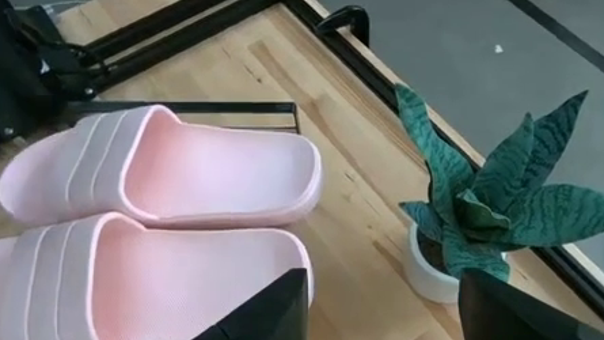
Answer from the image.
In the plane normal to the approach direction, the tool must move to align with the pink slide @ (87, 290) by 6.9 inches to the left and 3.4 inches down.
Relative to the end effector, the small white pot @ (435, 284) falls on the right.
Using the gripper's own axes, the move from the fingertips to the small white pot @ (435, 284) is 3.0 inches to the right, 6.6 inches down and 11.4 inches forward.
